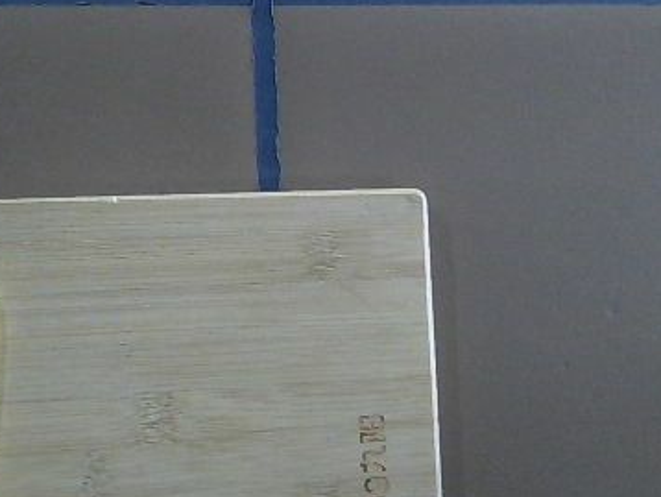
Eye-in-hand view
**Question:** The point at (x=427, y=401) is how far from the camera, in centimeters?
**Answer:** 33.7 centimeters

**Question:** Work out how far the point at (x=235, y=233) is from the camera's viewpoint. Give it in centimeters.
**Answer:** 32.7 centimeters

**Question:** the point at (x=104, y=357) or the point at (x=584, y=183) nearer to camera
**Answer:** the point at (x=104, y=357)

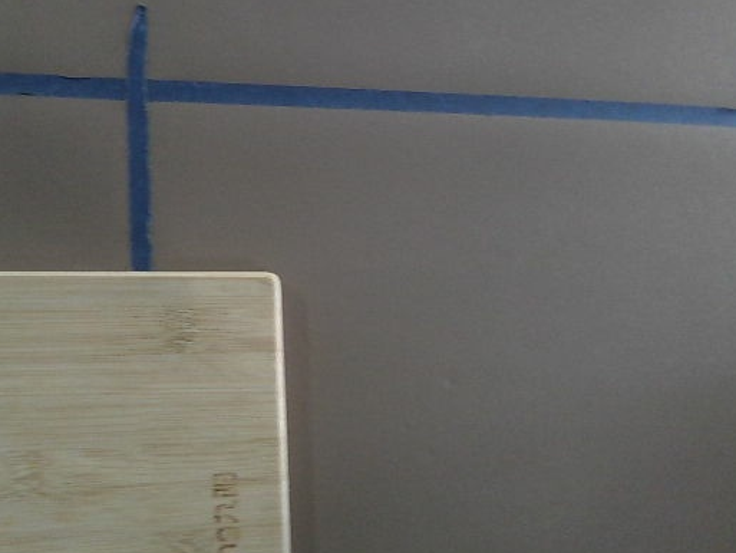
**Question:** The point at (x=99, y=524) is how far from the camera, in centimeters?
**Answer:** 27.5 centimeters

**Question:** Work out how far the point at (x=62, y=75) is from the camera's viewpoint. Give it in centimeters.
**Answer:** 29.4 centimeters

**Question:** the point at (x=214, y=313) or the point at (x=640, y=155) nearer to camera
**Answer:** the point at (x=214, y=313)

